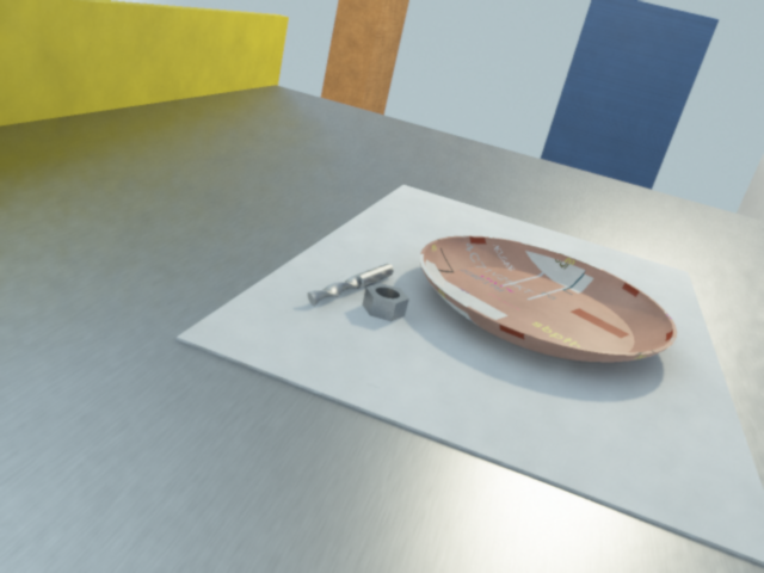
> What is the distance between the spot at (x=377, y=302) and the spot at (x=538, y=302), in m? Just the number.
0.152
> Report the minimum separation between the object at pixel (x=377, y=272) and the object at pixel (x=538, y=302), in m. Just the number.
0.021
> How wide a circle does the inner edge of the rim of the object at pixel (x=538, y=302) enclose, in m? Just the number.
0.188
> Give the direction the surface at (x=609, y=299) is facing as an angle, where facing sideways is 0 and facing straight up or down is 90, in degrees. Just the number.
58
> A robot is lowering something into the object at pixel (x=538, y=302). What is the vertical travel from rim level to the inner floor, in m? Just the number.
0.019
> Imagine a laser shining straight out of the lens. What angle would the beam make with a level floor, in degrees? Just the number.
23
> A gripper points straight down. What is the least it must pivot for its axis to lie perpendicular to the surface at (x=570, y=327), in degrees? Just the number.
0
